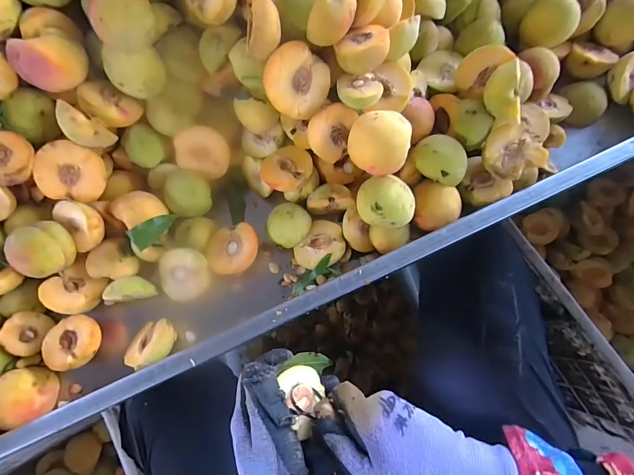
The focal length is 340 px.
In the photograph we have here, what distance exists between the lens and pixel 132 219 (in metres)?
0.41

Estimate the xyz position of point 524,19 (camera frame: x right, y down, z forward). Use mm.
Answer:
(286, -299, 465)

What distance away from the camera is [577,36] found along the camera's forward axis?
0.47 m

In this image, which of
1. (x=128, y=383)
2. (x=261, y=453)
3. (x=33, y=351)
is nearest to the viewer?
(x=261, y=453)

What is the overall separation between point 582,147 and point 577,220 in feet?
0.82

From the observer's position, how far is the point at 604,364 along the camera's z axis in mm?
549

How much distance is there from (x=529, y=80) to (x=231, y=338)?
49.1 centimetres

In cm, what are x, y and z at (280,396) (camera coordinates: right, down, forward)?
(-3.0, 13.0, 27.6)

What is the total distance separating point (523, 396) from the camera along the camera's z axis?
1.306 feet

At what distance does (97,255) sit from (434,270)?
1.503ft

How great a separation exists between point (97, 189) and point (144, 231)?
0.09 meters

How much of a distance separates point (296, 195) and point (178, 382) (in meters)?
0.28

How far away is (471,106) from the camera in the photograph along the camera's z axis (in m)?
0.41

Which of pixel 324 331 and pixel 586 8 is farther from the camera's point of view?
pixel 324 331

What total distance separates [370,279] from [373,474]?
190 mm

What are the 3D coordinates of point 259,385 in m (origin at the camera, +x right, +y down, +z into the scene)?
(-0.047, 0.120, 0.274)

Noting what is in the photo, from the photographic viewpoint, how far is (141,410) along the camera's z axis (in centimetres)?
41.7

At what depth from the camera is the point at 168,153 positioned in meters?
0.46

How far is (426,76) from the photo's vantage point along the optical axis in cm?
45.5

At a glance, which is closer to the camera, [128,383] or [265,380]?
[265,380]

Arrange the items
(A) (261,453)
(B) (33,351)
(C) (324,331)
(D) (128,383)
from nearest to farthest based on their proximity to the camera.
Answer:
(A) (261,453) < (D) (128,383) < (B) (33,351) < (C) (324,331)

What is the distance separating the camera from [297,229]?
423 millimetres

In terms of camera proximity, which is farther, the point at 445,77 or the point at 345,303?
the point at 345,303
